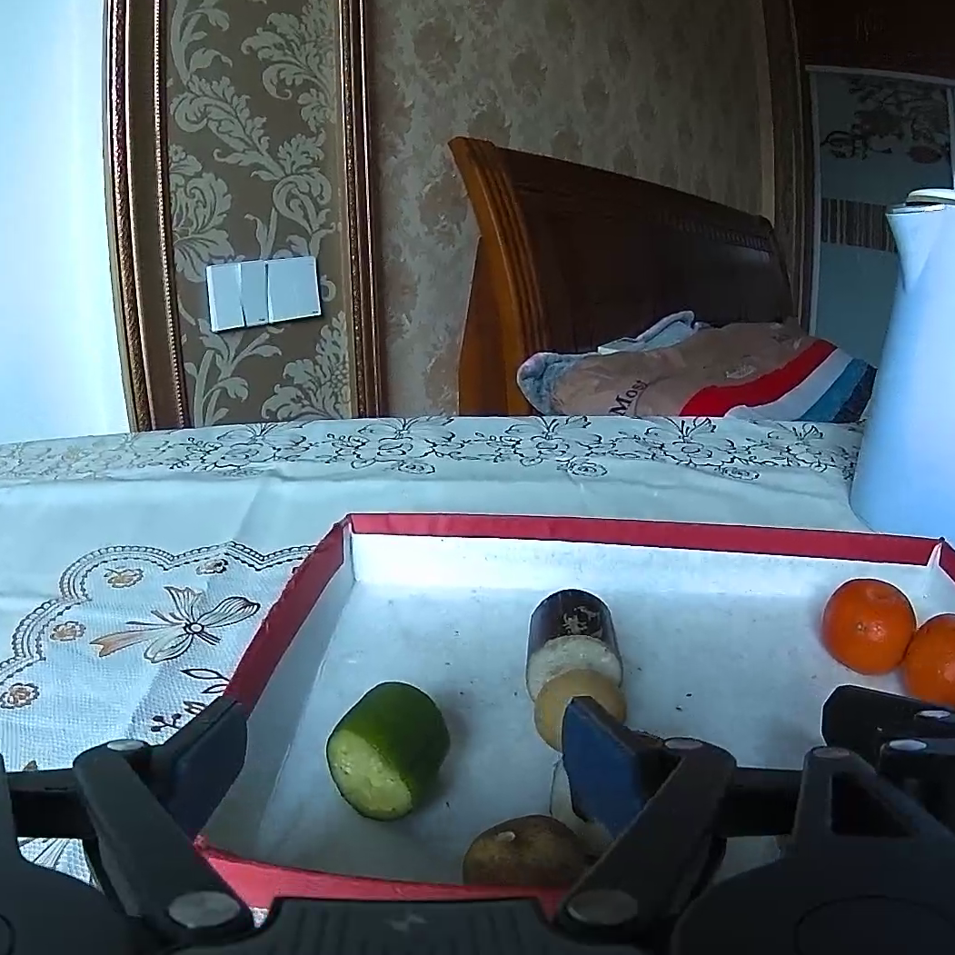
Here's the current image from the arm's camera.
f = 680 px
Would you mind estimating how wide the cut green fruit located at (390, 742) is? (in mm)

It's about 40mm across.

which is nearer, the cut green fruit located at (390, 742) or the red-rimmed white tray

The cut green fruit, I think.

